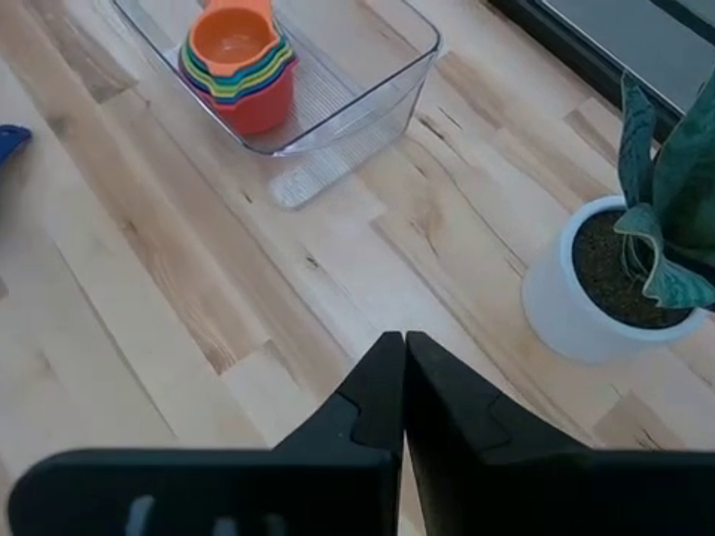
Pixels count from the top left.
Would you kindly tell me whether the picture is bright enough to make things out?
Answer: Yes, the lighting is bright enough to see things clearly, though the image is slightly soft.
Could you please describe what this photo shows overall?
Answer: A black gripper reaches in from the bottom of the view over a wooden surface. A clear container holding a stack of colourful cups sits near the top, and a plant with broad green leaves stands in a white pot on the right. Part of a blue object shows at the left edge, and a dark-framed object is in the top right corner.
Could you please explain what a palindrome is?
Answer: A palindrome is a word or phrase that reads the same forwards and backwards, such as "level".
distance camera the orange cup at pixel 233,37
Use millimetres. Tell me briefly.
Answer: It's 359 mm away.
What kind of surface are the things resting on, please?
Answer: A light wooden surface
